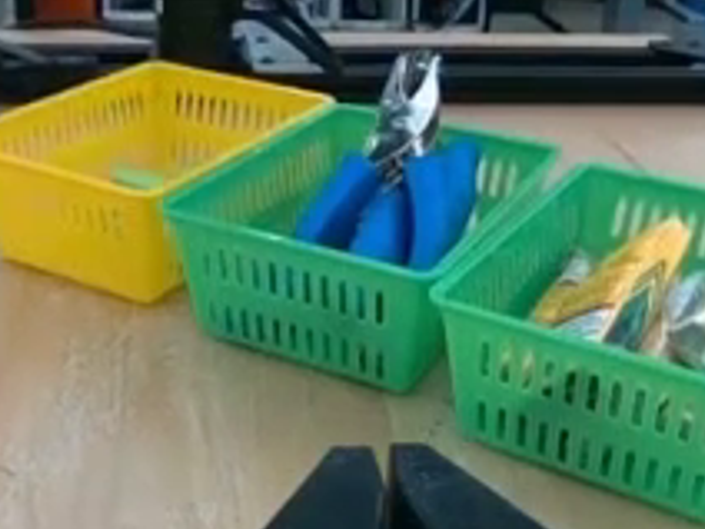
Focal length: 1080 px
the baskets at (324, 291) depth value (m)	0.373
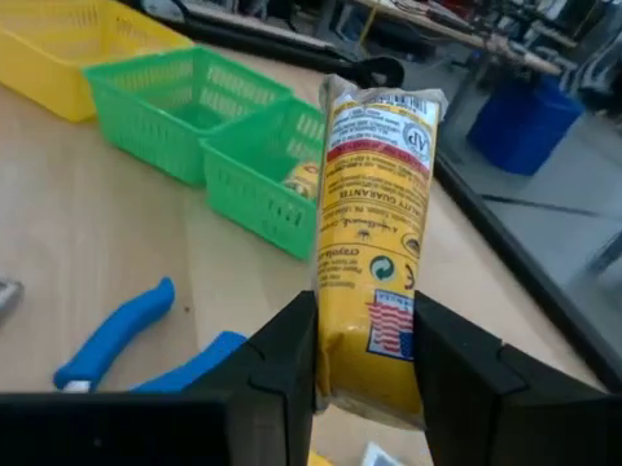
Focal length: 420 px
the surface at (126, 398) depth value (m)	0.036
